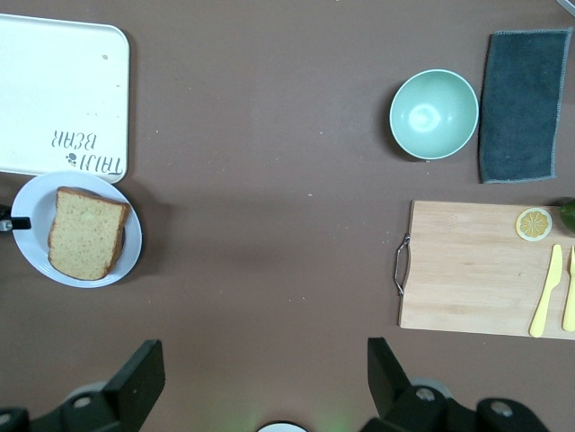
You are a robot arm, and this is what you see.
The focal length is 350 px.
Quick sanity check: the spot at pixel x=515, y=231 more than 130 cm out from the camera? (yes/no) no
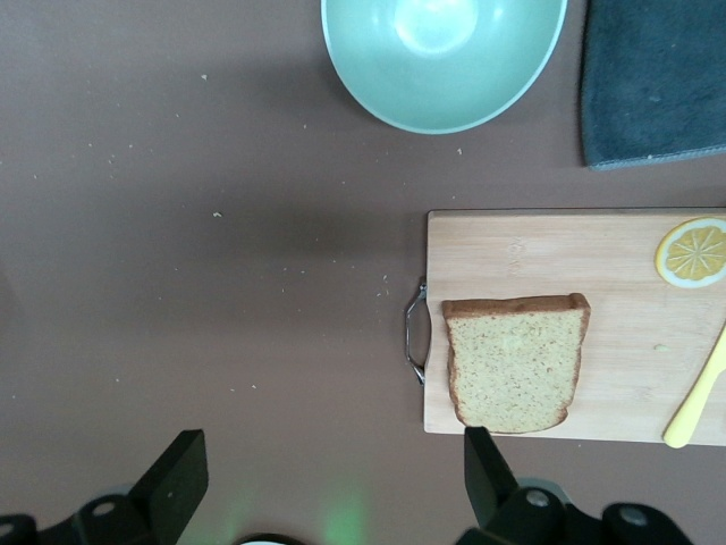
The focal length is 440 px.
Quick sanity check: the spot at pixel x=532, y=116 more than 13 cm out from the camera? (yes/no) yes
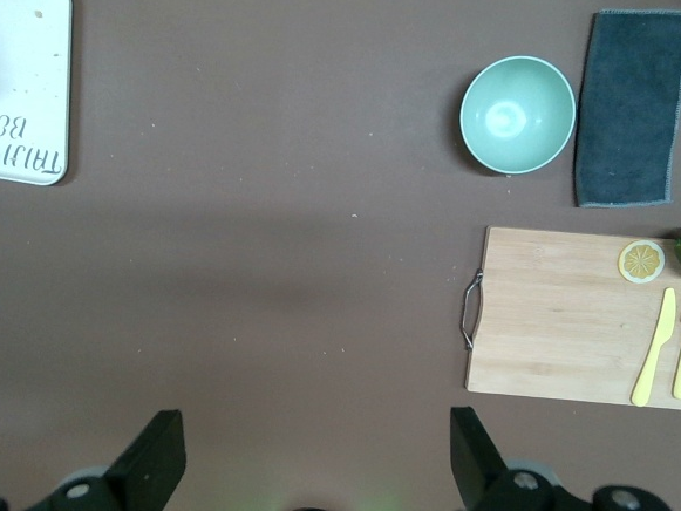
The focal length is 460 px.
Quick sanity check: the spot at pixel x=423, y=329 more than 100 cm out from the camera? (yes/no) no
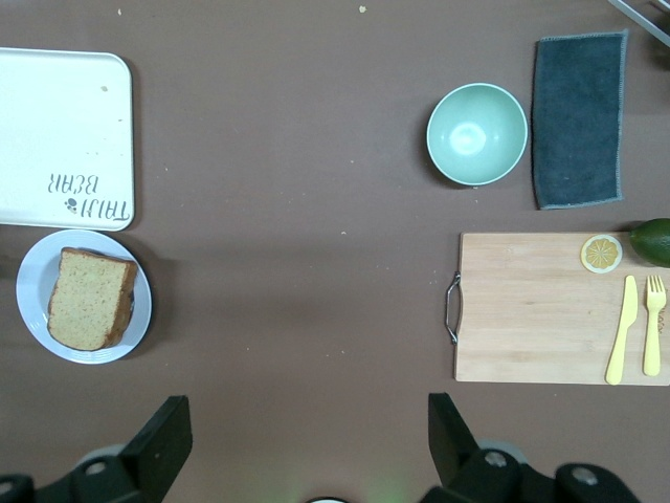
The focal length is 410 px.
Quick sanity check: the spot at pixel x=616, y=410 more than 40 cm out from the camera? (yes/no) yes
